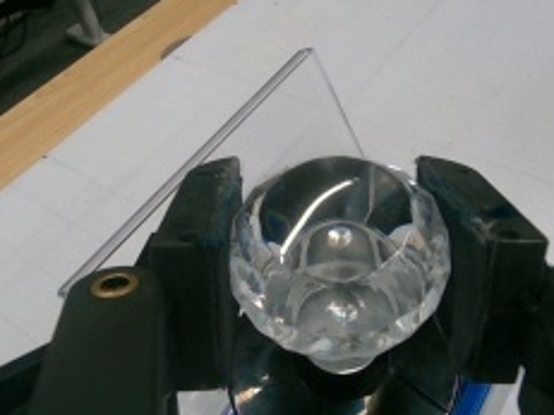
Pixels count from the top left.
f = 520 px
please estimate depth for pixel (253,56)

roughly 38.4 centimeters

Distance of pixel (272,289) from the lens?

roughly 8.5 centimeters

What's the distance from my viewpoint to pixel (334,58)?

roughly 36.8 centimeters

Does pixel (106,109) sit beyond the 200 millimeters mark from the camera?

yes

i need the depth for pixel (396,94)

roughly 33.3 centimeters

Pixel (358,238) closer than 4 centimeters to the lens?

no

